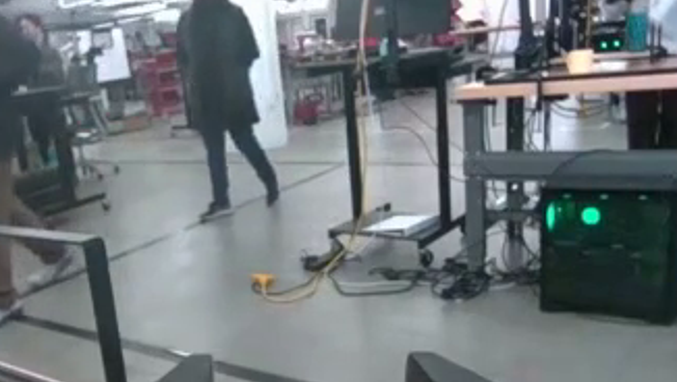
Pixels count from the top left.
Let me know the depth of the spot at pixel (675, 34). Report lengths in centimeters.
297.0cm.
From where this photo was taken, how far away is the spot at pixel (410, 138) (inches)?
201.2in.
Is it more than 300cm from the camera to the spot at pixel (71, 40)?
Yes.
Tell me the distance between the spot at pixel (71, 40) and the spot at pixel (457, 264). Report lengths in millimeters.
3393mm.
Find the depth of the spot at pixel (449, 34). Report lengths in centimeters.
311.5cm.
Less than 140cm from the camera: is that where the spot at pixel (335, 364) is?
No.
